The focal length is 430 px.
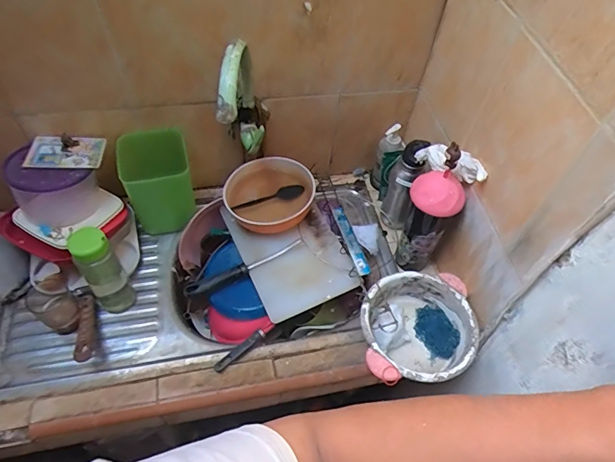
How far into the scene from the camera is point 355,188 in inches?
41.80

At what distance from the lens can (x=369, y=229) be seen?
91.6 cm

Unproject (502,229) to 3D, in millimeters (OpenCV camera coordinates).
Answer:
(306, -2, 672)

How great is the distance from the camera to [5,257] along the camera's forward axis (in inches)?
34.79

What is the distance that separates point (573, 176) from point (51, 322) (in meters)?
0.932

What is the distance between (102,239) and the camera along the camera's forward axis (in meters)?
0.727

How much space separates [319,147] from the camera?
3.293ft

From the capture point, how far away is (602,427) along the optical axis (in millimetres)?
275

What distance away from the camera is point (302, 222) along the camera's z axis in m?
0.899

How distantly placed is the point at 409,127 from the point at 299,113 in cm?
26.8

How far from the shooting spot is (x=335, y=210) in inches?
36.26

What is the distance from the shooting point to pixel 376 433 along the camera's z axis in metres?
0.327

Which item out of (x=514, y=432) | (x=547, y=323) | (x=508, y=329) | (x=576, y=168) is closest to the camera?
(x=514, y=432)

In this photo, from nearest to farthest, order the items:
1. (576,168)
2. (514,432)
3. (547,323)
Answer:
1. (514,432)
2. (576,168)
3. (547,323)

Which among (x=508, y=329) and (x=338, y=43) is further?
(x=338, y=43)

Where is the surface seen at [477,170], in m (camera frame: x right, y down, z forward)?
(0.280, -0.100, 0.705)

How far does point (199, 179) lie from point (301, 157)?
0.248m

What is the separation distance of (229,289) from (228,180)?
23.8 centimetres

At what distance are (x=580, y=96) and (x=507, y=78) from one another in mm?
150

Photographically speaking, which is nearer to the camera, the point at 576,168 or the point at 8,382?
the point at 576,168

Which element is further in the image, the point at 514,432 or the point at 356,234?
the point at 356,234

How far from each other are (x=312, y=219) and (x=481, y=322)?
15.03 inches

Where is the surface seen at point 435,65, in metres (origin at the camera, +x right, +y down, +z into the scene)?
(0.253, -0.328, 0.847)
